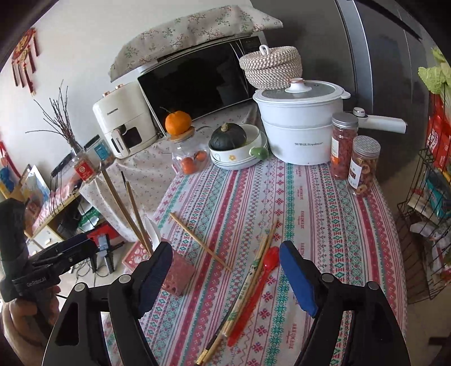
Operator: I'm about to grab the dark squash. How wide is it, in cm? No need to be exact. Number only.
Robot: 10
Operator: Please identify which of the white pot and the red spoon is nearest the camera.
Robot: red spoon
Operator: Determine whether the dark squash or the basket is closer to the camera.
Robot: basket
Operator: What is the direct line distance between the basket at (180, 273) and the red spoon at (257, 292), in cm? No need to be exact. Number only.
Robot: 14
